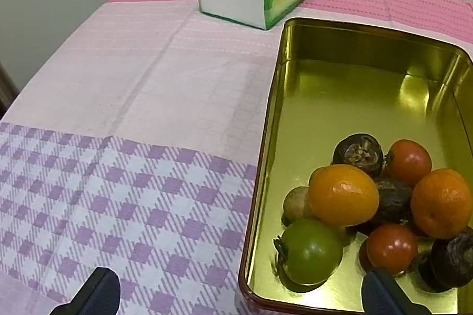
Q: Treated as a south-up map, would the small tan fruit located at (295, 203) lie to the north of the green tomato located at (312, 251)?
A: no
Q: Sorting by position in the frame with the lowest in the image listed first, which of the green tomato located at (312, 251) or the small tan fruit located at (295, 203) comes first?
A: the green tomato
